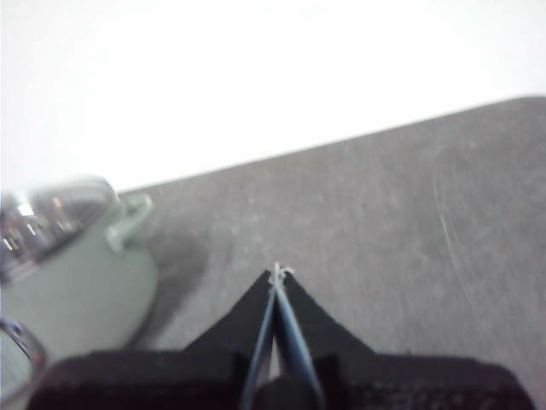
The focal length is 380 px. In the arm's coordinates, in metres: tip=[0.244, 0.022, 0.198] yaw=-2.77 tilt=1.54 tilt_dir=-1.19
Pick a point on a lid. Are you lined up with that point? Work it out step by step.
Lid: at (43, 218)
Spot straight below the gripper: below the image
Gap right in the image: about -0.295 m
Gap up in the image: about 0.297 m
Image right, in the arm's axes = (cos(yaw), sin(yaw)) = (cos(-2.77), sin(-2.77)) = (-0.932, -0.363)
Image up, in the arm's axes = (-sin(yaw), cos(yaw)) = (0.363, -0.932)
Move = gap right * image right + gap up * image up = -0.295 * (-0.932, -0.363) + 0.297 * (0.363, -0.932) = (0.383, -0.170) m
New position = tip + move = (0.244, 0.022) + (0.383, -0.170) = (0.627, -0.148) m
Distance to move = sqrt(0.383^2 + (-0.170)^2) = 0.419 m
Lined up (within 0.02 m)? 0.419 >= 0.02, so no
